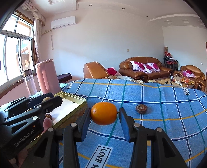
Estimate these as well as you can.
Input: Tell me the distance between the camera and the blue checked cloth at (x=161, y=116). Answer in a sentence.
Output: The depth of the blue checked cloth at (x=161, y=116) is 20.5 cm.
Input: Tell me the width of the orange at (x=103, y=113) in the real world. Answer in a sentence.
Output: The physical width of the orange at (x=103, y=113) comes out to 3.8 cm.
Input: Please estimate how far the orange at (x=103, y=113) lies from the blue checked cloth at (x=161, y=116). Answer in a sentence.
Output: The real-world distance between the orange at (x=103, y=113) and the blue checked cloth at (x=161, y=116) is approximately 22.8 cm.
Input: Which is closer to where the photo was taken from, the dark wrinkled fruit at (x=141, y=108) or the orange at (x=103, y=113)? Answer in a sentence.
Output: Comparing how far the dark wrinkled fruit at (x=141, y=108) and the orange at (x=103, y=113) are from the camera, the nearer is the orange.
